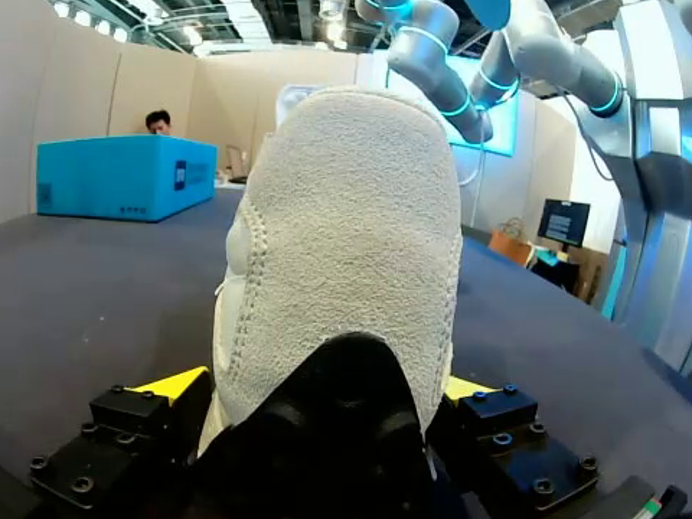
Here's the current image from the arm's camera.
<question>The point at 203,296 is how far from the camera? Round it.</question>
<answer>0.22 m</answer>
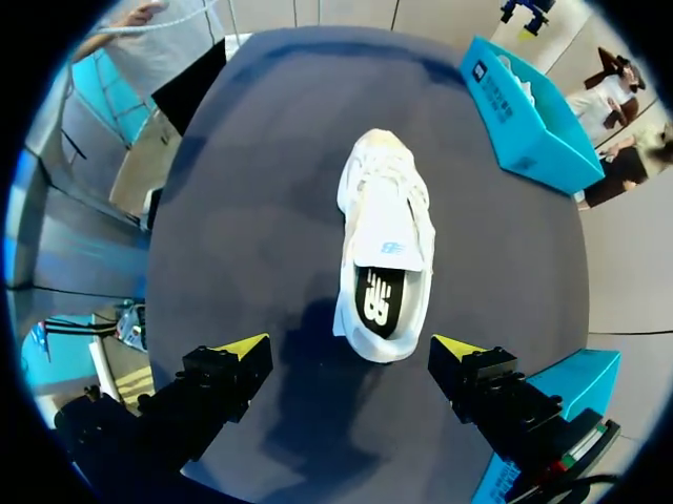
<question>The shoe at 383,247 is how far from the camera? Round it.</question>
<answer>0.19 m</answer>
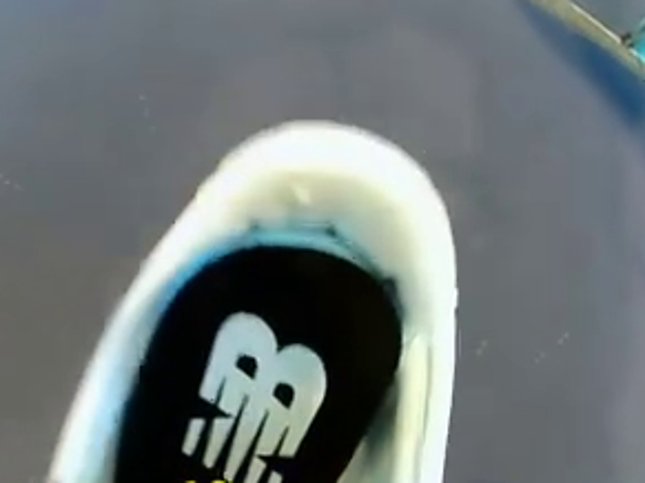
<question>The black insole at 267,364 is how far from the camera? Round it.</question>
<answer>0.10 m</answer>
